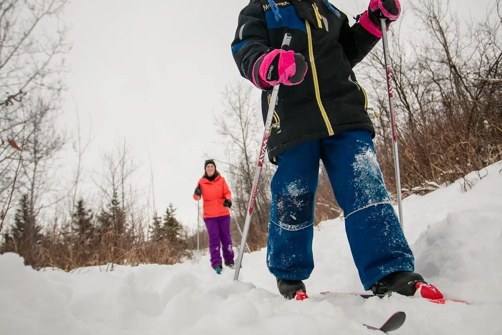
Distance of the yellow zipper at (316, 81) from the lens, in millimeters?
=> roughly 1162 mm
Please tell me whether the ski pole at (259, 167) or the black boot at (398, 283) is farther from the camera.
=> the ski pole
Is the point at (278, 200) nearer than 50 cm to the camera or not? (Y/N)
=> N
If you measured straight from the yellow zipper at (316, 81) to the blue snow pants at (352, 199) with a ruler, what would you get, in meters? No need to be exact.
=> roughly 0.44 m
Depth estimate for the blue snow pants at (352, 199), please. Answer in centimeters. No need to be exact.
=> roughly 108 cm
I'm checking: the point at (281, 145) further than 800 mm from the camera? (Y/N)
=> Y
